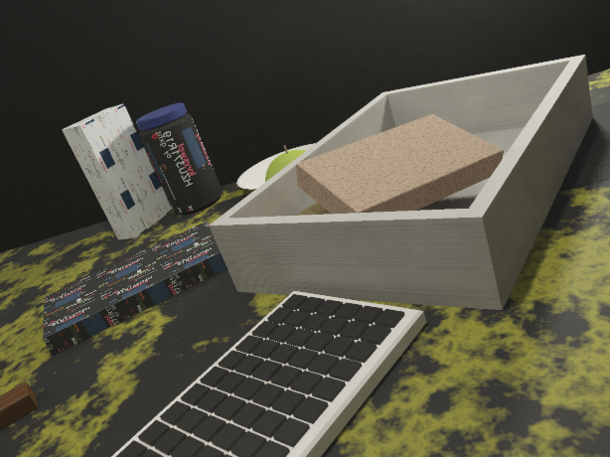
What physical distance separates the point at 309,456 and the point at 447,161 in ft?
1.050

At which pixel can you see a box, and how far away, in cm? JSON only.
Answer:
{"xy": [129, 287], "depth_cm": 59.5}

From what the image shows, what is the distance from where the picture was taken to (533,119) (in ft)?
1.634

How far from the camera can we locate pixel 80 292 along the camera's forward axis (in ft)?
2.060

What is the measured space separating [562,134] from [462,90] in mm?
197

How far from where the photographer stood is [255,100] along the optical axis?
42.01 inches

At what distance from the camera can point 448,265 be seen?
402 millimetres

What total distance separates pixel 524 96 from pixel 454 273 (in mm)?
369

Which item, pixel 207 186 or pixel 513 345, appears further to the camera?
pixel 207 186

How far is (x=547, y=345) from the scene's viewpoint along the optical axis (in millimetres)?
351

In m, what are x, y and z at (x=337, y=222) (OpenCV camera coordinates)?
(0.025, -0.005, 0.438)

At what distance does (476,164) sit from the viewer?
0.535 metres

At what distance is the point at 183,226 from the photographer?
79.2 cm

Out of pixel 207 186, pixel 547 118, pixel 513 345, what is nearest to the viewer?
pixel 513 345

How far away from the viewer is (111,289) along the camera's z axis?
606 mm

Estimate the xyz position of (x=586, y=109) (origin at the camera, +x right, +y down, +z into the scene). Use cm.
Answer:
(31.7, -13.4, 63.2)

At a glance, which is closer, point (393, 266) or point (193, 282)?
point (393, 266)

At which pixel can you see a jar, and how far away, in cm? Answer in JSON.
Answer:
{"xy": [180, 158], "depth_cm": 79.2}

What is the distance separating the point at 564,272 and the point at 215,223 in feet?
0.985
